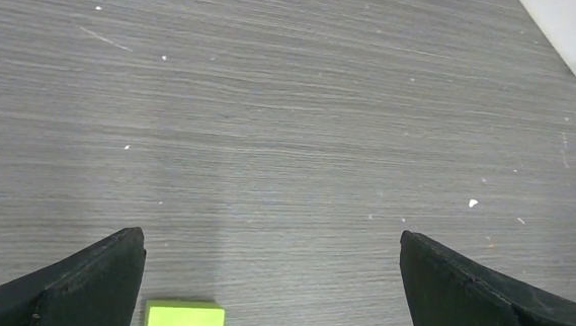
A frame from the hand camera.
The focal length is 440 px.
**Question:** checking depth order, the surface at <84, 162> or the surface at <417, 228> nearer the camera?
**Answer:** the surface at <84, 162>

**Question:** I want to know how far the surface at <558, 185> is from the camera. I need it in inches. No need to be exact.
**Answer:** approx. 18 inches

**Question:** In the actual world, the surface at <33, 176> is how far from the surface at <493, 59>, in inches? No need to be exact.
**Answer:** approx. 17 inches

**Question:** Estimate the distance between the camera and the surface at <378, 76>. I need it in inches. No need to be exact.
**Answer:** approx. 16 inches

**Question:** Camera distance of the surface at <359, 290>, in inches? No need to be exact.
**Answer:** approx. 14 inches

**Question:** Depth of the surface at <33, 176> from the viewer, in inches? No need to be exact.
**Answer:** approx. 11 inches

**Question:** The surface at <493, 59> — depth, in inches? No need to be exact.
**Answer:** approx. 18 inches

